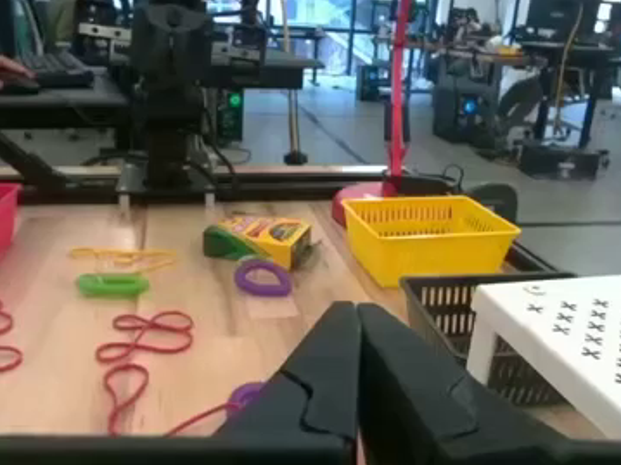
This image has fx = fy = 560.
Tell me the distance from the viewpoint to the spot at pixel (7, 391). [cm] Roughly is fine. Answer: about 37 cm
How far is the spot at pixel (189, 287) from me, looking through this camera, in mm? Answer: about 518 mm
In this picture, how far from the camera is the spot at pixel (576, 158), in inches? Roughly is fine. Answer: about 161 in
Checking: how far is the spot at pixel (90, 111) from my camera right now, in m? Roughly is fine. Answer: about 1.13 m
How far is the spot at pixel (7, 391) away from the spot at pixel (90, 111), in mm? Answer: about 873 mm
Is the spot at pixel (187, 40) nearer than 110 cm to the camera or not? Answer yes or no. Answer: yes
